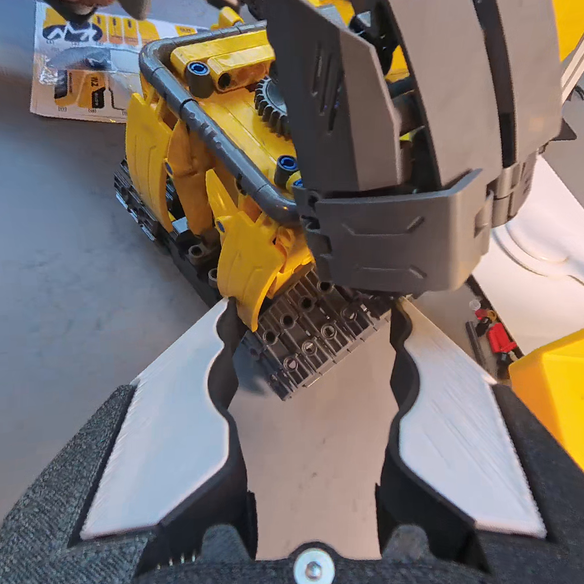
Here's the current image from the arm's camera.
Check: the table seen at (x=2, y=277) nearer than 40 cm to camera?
Yes

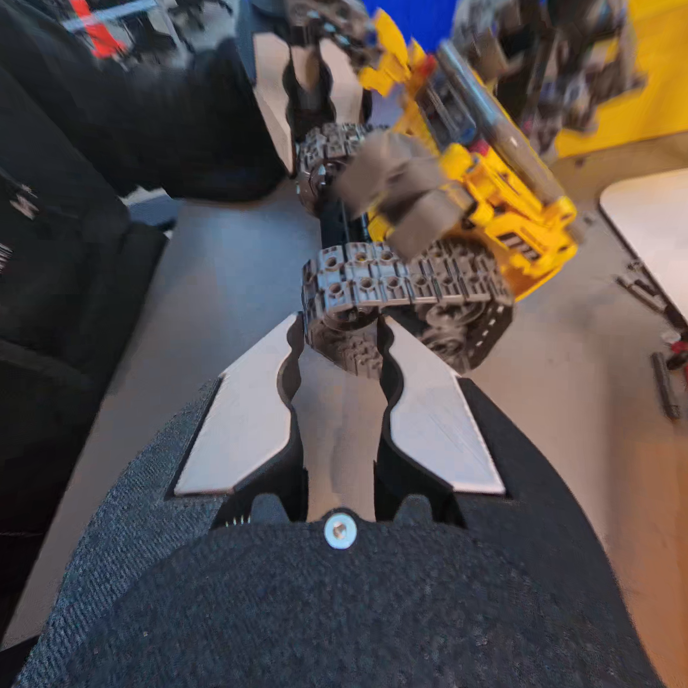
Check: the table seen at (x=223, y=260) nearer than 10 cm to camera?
No

